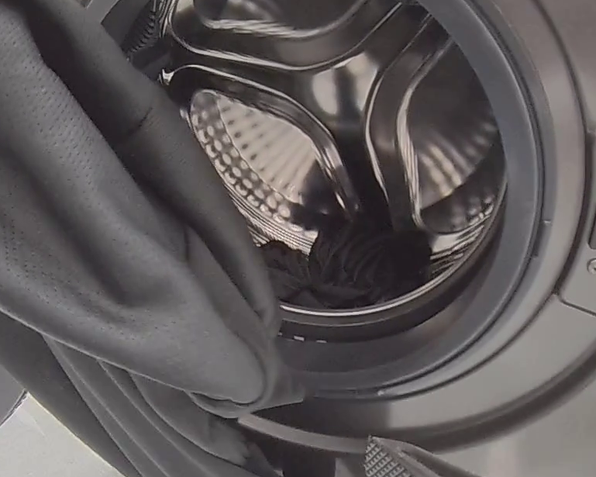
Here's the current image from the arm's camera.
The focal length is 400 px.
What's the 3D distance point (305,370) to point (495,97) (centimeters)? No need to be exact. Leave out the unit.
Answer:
22
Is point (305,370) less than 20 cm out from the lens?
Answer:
nope
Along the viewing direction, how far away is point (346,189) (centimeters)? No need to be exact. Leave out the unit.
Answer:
53
